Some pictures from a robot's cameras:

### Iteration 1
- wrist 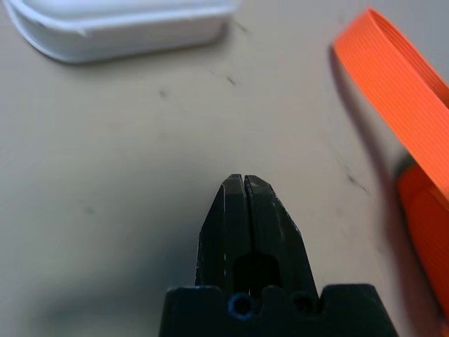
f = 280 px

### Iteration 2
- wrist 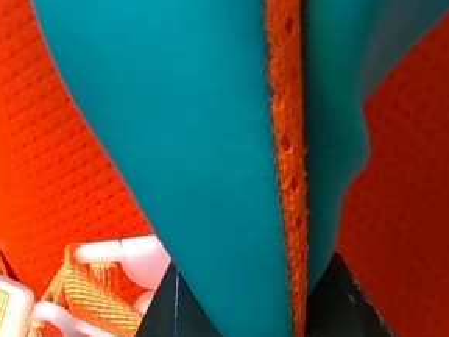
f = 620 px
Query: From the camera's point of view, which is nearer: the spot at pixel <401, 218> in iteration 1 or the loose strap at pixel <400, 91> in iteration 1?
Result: The loose strap at pixel <400, 91> in iteration 1 is nearer.
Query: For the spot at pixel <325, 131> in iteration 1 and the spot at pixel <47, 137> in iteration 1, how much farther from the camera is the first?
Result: By about 61 mm.
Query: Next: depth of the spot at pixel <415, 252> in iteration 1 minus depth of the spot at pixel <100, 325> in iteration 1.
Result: 87 mm more distance.
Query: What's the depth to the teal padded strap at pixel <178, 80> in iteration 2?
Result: Somewhere near 83 mm.
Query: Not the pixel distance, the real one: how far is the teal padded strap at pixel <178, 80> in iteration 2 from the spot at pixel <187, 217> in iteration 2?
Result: Estimated: 20 mm.
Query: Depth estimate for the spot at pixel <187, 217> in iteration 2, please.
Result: 89 mm or so.
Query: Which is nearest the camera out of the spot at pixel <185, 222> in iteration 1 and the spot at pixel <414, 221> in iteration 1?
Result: Looks like the spot at pixel <185, 222> in iteration 1.
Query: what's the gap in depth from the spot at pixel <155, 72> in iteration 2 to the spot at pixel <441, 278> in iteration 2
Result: Roughly 57 mm.
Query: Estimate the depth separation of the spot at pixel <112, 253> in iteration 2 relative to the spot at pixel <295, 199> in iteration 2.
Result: By about 70 mm.
